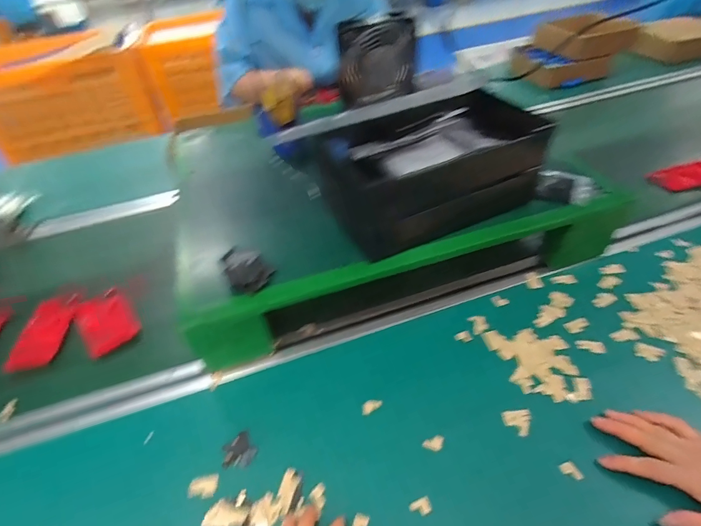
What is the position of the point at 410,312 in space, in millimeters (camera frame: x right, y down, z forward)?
(87, 72, 566)

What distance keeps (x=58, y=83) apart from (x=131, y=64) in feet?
0.913

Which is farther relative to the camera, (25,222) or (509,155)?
(25,222)

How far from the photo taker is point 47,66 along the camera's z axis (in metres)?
1.461

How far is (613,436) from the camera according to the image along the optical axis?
40.8 cm

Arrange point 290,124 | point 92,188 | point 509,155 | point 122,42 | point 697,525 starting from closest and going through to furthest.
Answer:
1. point 697,525
2. point 509,155
3. point 290,124
4. point 92,188
5. point 122,42

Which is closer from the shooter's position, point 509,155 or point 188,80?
point 509,155

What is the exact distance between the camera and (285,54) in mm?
1018

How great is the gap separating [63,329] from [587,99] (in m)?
1.365

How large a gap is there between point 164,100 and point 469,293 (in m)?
1.588

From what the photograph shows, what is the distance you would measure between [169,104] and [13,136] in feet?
1.907

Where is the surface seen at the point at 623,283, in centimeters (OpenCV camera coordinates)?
(38.3, 3.0, 55.6)

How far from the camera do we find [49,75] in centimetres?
147.4

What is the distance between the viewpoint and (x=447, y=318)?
1.760 feet

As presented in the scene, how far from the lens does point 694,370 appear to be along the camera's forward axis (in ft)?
1.506

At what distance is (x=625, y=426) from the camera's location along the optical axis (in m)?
0.407

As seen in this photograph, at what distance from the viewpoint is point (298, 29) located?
3.281 ft

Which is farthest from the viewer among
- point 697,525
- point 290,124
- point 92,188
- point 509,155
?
point 92,188

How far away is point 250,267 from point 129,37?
1681mm

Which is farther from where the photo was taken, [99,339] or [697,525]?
[99,339]

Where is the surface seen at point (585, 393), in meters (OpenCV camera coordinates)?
(0.268, 0.149, 0.448)

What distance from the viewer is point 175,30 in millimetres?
1701

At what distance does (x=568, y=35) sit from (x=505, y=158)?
0.786m
